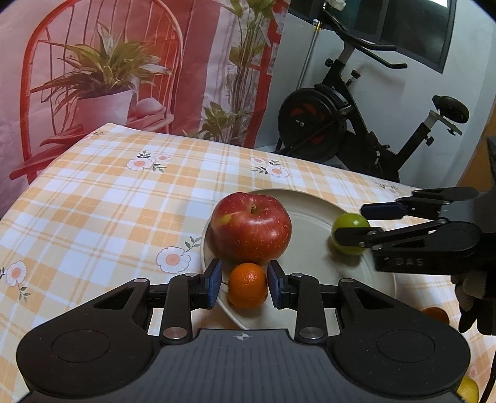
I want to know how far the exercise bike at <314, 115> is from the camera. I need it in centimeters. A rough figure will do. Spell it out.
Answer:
One hundred twenty-three centimetres.
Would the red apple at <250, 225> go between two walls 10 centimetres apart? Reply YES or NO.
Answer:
YES.
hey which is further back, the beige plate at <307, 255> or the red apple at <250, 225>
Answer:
The beige plate.
